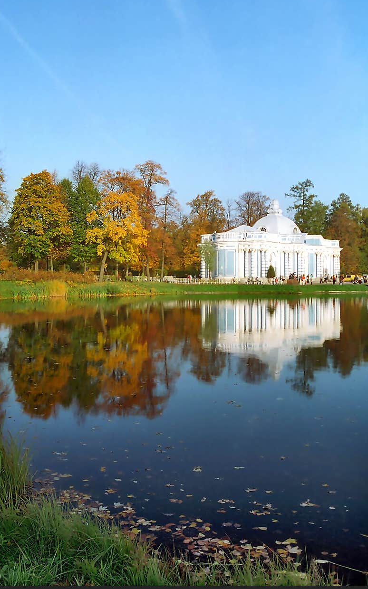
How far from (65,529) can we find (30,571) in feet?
1.39

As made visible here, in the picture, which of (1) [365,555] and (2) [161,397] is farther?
(2) [161,397]

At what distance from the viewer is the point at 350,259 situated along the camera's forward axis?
67173 millimetres

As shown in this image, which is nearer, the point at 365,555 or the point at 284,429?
the point at 365,555

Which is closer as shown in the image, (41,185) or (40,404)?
(40,404)

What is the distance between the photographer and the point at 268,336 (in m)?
15.4

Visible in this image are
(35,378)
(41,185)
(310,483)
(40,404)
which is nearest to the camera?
(310,483)

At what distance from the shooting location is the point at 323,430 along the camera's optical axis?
21.2 feet

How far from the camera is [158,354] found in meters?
12.3

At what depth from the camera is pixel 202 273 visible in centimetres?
6070

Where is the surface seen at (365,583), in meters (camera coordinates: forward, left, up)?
(3.40, -1.15, -1.83)

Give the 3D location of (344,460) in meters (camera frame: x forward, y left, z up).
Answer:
(5.53, -1.67, -1.72)

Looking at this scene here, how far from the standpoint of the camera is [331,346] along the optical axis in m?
13.6

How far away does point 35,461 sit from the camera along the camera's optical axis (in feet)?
18.0

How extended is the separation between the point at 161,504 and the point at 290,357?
25.2 ft

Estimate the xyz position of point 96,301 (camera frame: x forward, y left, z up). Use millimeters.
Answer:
(31460, 5261, -437)

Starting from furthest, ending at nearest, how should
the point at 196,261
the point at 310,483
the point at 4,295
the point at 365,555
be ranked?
the point at 196,261 > the point at 4,295 > the point at 310,483 > the point at 365,555

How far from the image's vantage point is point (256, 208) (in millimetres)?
75145

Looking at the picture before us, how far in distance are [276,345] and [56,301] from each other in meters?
19.8

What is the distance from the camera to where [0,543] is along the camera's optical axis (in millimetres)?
3606

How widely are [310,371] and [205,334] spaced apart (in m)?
6.19

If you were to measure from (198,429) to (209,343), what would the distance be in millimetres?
7685
